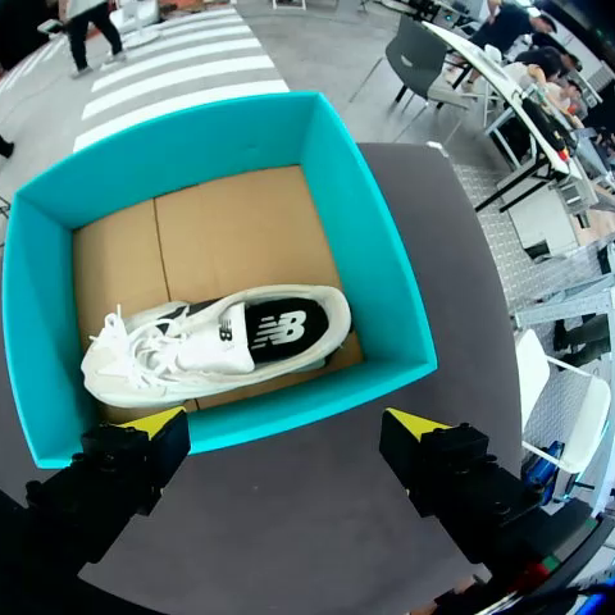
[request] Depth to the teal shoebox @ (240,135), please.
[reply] 25.5 cm
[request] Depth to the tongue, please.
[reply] 20.3 cm
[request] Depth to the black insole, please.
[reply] 27.2 cm
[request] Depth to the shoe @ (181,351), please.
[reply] 21.0 cm
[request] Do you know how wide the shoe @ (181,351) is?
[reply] 7.2 cm
